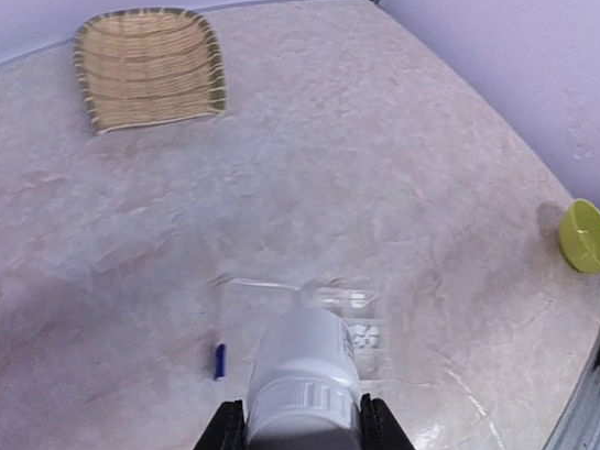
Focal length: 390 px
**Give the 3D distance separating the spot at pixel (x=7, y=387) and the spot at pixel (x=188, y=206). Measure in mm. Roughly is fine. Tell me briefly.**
217 mm

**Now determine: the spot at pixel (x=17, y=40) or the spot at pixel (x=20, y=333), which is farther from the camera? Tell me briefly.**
The spot at pixel (x=17, y=40) is further.

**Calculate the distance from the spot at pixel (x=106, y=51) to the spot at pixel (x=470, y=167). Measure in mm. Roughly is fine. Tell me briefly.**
They're about 485 mm apart.

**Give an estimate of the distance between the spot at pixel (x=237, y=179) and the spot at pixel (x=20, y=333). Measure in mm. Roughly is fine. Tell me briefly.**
Roughly 236 mm in a straight line.

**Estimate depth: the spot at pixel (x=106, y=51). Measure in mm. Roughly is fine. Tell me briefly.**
It's about 390 mm away.

